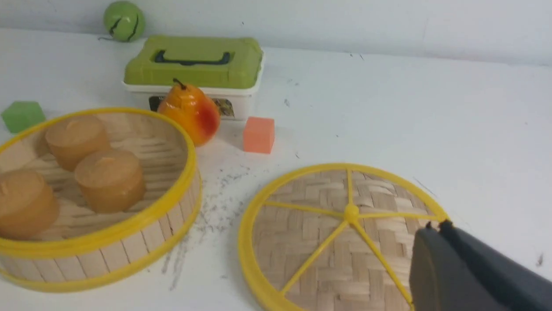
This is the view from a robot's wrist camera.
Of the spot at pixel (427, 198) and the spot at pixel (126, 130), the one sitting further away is the spot at pixel (126, 130).
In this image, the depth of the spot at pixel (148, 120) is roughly 19.2 in.
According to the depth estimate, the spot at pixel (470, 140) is 21.0 in from the camera.
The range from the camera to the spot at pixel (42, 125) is 18.6 in.
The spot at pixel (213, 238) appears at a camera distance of 16.8 in.
